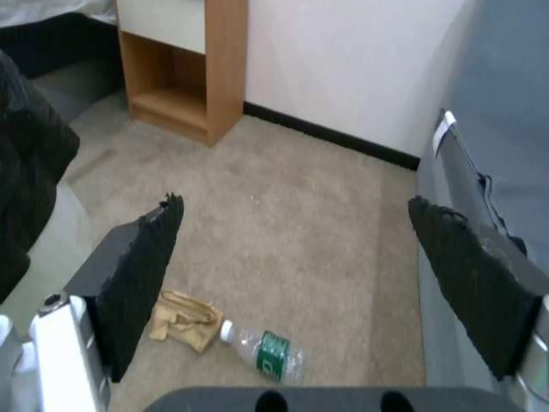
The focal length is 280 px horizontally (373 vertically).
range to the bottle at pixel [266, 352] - 0.545 m
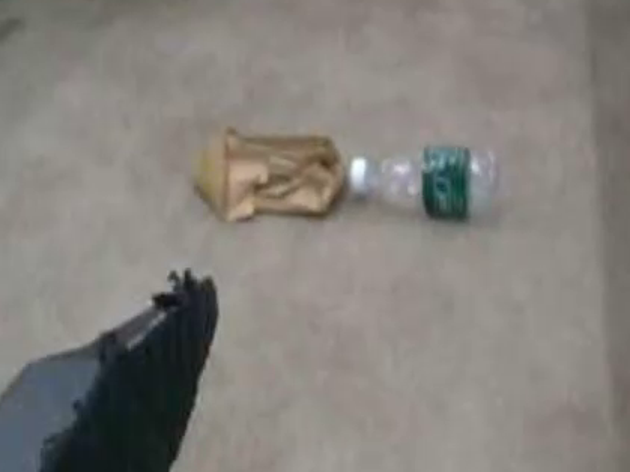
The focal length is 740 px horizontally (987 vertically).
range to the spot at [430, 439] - 0.644 m
